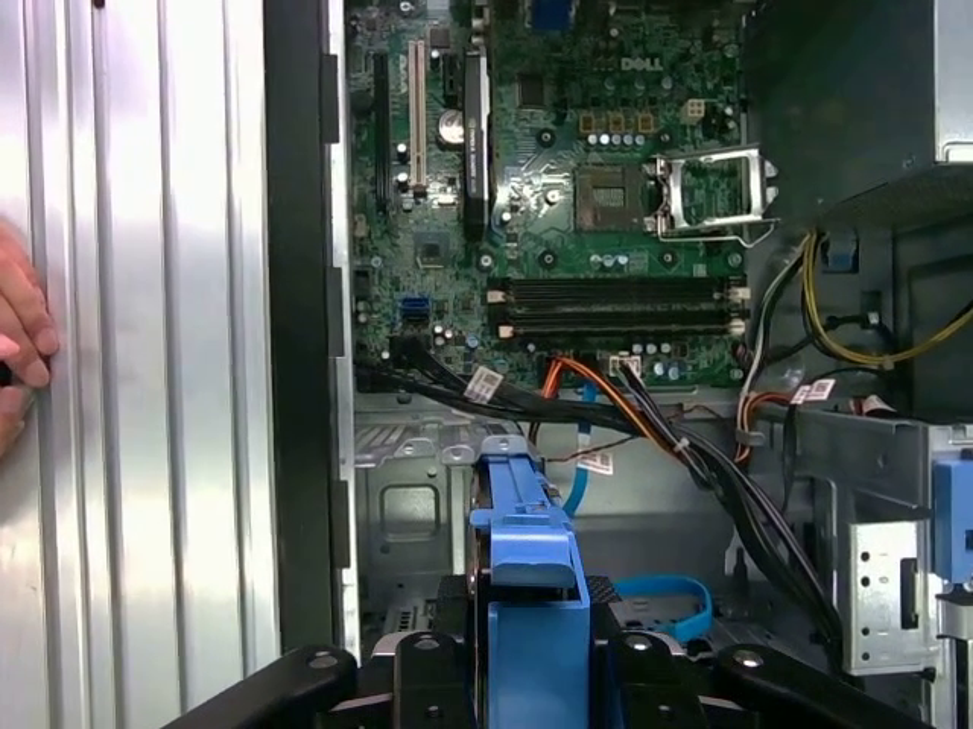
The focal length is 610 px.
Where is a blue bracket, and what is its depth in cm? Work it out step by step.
Location: (538, 631)
Edges: (494, 596), (586, 587)
Size in the image = sqrt((586 - 494)^2 + (596 - 587)^2) = 92 px
True size: about 2.0 cm
Distance from the camera = focal length * true size / size in the image = 610 * 2.0 / 92 = 13.3 cm
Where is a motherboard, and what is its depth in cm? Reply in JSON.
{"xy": [514, 122], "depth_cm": 37.1}
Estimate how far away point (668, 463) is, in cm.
40.0
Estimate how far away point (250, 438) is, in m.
0.379
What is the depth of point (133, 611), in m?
0.376
